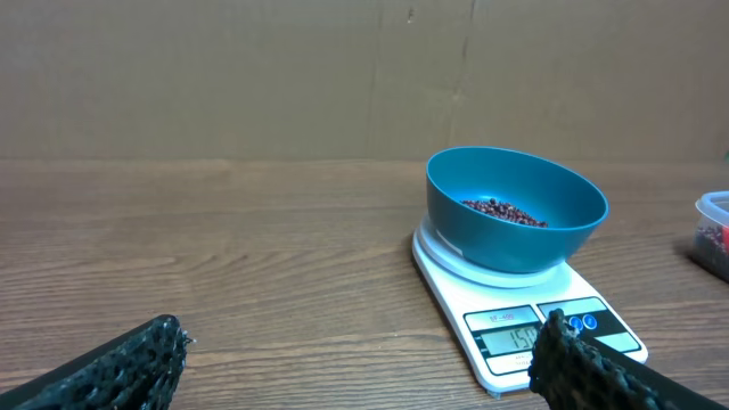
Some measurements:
the scale seen at (497, 305) left-right relation to gripper: Right
the blue bowl seen at (474, 172) separation from fingertips: 36.8 centimetres
gripper advance to level with the scale seen at (497, 305): 17.9 centimetres
